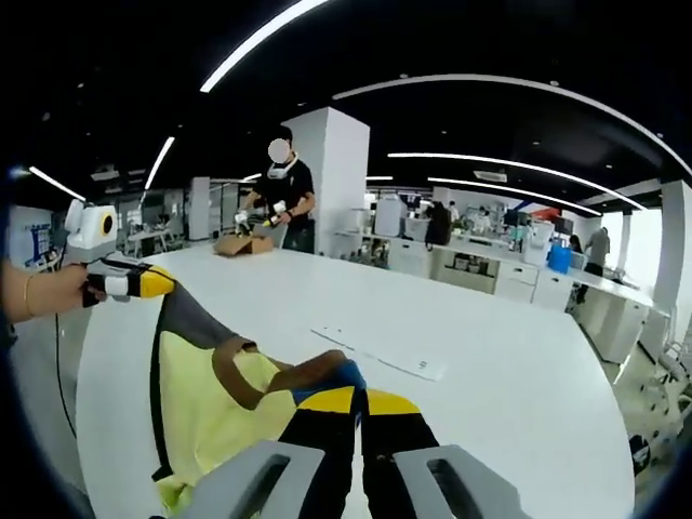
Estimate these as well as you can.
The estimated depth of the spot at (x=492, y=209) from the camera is 4.939 m.
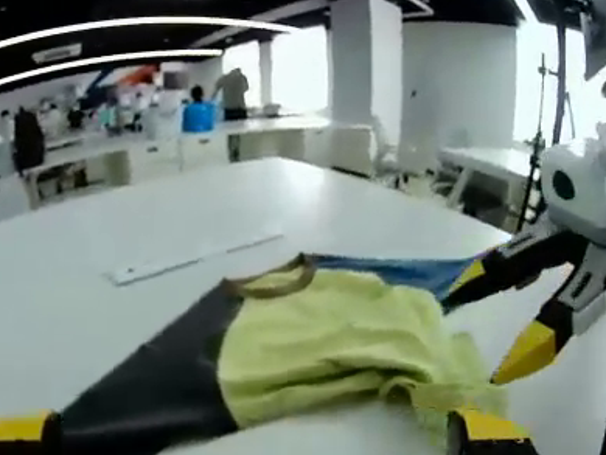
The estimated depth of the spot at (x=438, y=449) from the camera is 0.200 m.
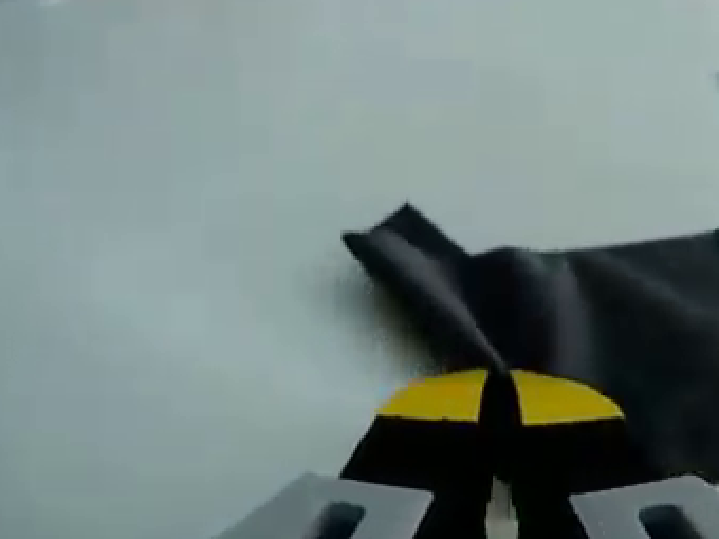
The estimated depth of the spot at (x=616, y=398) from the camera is 0.134 m.
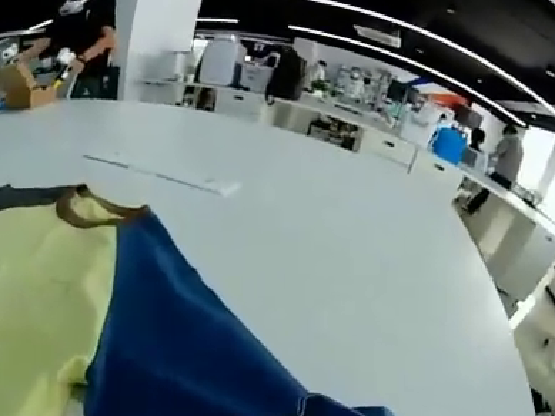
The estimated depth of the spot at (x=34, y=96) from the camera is 0.921 m.
